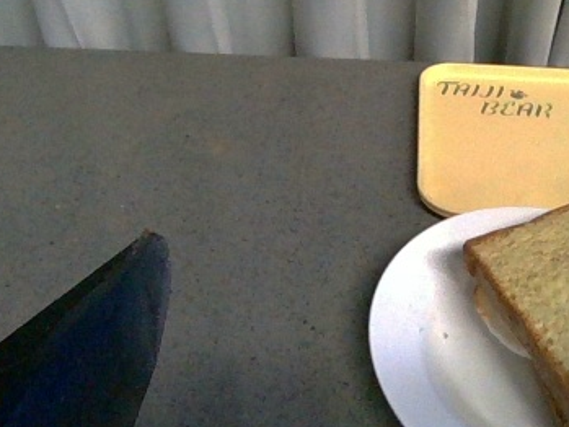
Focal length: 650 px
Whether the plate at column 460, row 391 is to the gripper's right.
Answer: yep
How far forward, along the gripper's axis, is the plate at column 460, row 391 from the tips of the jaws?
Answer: 0.151 metres
